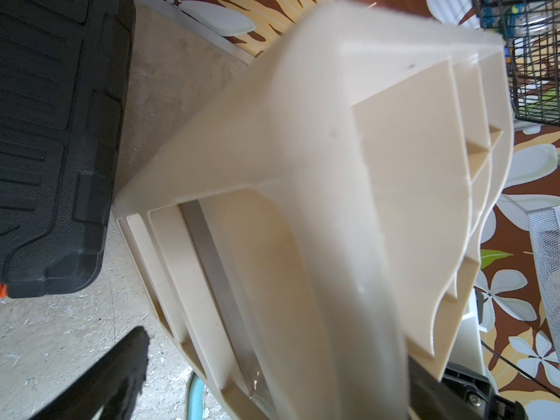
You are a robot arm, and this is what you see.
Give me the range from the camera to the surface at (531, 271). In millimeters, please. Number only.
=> 581
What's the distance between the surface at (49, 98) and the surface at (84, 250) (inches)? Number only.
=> 4.4
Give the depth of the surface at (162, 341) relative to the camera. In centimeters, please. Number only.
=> 27.3
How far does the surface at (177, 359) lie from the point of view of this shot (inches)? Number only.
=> 11.1
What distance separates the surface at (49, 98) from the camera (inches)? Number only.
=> 6.3
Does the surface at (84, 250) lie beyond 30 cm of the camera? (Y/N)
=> N
